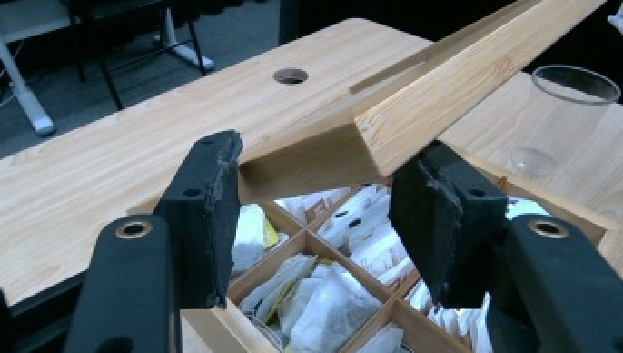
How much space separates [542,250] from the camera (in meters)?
0.068

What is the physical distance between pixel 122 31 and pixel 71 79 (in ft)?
1.487

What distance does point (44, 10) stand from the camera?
1.569 m

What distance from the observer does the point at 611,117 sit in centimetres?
50.6

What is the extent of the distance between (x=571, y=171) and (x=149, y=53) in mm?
2049

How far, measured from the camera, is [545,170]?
1.357ft

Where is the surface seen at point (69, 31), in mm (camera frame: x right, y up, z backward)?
(-1210, 724, -1889)

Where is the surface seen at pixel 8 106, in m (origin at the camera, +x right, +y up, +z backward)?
(-1.334, 0.308, -1.644)

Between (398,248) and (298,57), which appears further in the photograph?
(298,57)

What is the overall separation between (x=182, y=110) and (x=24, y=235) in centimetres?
22.6

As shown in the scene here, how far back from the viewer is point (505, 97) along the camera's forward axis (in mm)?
539

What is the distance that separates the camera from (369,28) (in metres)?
0.705

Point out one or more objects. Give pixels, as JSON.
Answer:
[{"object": "clear plastic cup", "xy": [571, 91]}]

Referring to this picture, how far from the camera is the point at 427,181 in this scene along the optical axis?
89mm

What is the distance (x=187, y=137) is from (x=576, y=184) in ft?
1.354

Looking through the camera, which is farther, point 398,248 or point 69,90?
point 69,90

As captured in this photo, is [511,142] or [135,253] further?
[511,142]

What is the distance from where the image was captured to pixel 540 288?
62mm
